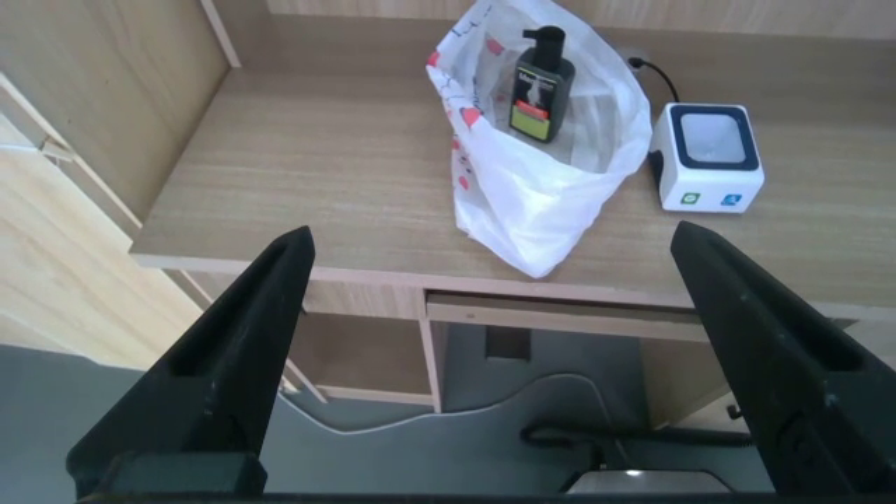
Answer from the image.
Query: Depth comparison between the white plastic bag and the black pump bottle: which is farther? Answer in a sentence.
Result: The black pump bottle is farther.
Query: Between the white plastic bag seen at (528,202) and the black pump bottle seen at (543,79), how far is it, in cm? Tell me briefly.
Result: About 17.6 cm apart.
